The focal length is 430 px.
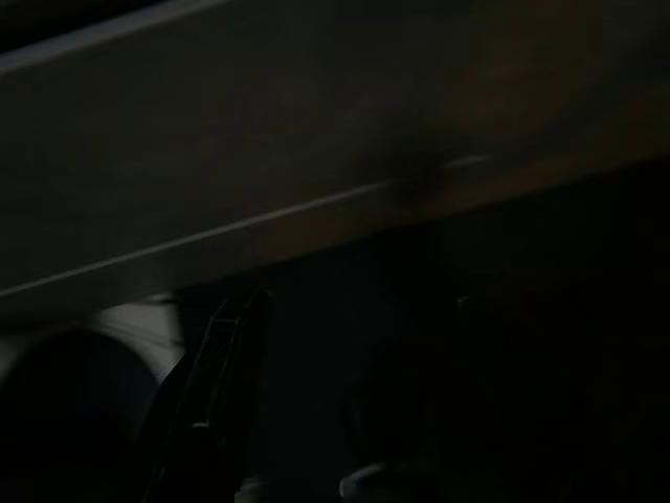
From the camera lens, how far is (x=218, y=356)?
0.081 m

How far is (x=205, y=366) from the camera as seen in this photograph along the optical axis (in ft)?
0.261
